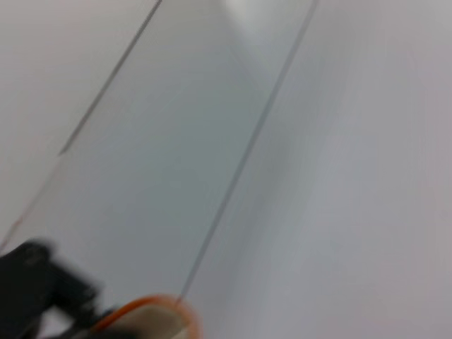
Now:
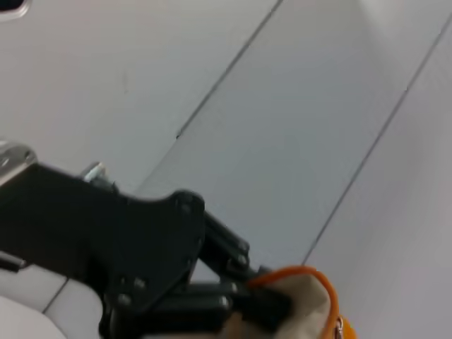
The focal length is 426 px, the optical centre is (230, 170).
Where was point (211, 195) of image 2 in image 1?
[95, 220]
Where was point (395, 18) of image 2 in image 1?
[251, 33]
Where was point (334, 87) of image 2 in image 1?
[204, 100]
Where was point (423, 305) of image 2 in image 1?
[298, 292]
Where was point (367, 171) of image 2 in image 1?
[241, 177]
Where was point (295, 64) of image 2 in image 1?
[166, 81]
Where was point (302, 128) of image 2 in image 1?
[179, 142]
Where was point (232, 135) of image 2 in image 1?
[111, 156]
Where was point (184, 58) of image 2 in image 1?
[50, 81]
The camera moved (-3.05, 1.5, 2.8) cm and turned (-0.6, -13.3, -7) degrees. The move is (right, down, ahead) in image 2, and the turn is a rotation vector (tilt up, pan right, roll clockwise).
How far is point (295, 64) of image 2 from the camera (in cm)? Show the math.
Match in image 1: (166, 81)
Lens distortion: small
Without the rotation = (166, 81) rotated by (0.6, 13.3, 7) degrees = (277, 76)
Shift in x = 277 - 295 = -18 px
Pixels from centre = 277 - 230 = 47 px
Depth = (focal length * move right - pixels from centre * move ahead) / shift = (426 * (-3.05) - 47 * 2.8) / (-18) = (-1299.3 - 131.6) / (-18) = -1430.9 / (-18) = 79.5 cm
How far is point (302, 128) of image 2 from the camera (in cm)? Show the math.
Match in image 1: (179, 142)
Lens distortion: small
Without the rotation = (179, 142) rotated by (0.6, 13.3, 7) degrees = (282, 138)
Shift in x = 282 - 302 = -20 px
Pixels from centre = 282 - 230 = 52 px
Depth = (focal length * move right - pixels from centre * move ahead) / shift = (426 * (-3.05) - 52 * 2.8) / (-20) = (-1299.3 - 145.6) / (-20) = -1444.9 / (-20) = 72.2 cm
